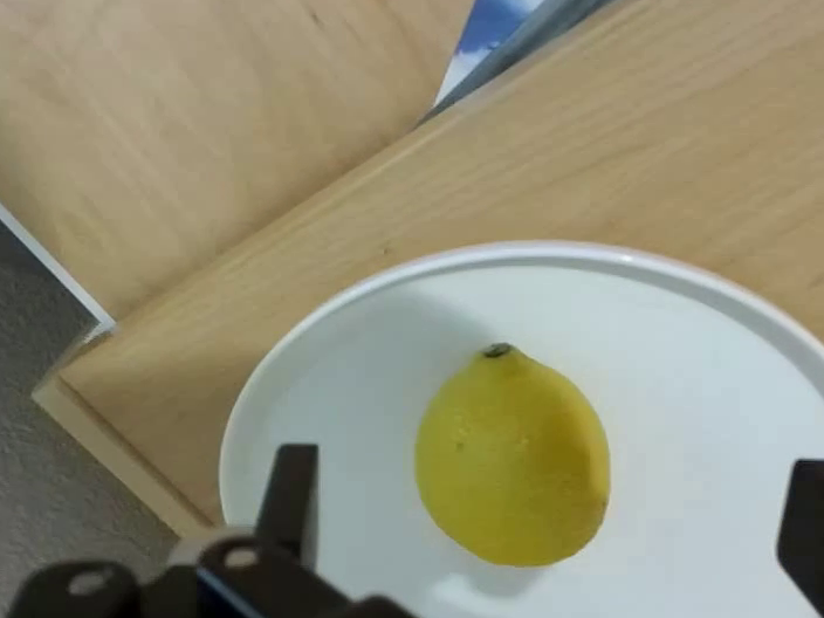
Question: open gripper how much for the yellow fruit?
Answer: About 2.8 inches

Question: what's the real distance the printed paper near [503, 16] to the yellow fruit near [510, 458]
Answer: About 5.8 inches

Question: Determine the distance from the pulled-out drawer near [182, 108] to the white plate near [743, 412].
Answer: About 9.3 inches

Question: Depth-wise, the yellow fruit or the pulled-out drawer: which comes first?
Answer: The yellow fruit

Question: Estimate how far from the lens the printed paper is.
Answer: About 11.3 inches

Question: How much distance separates the camera from the white plate?
Answer: About 12.2 inches

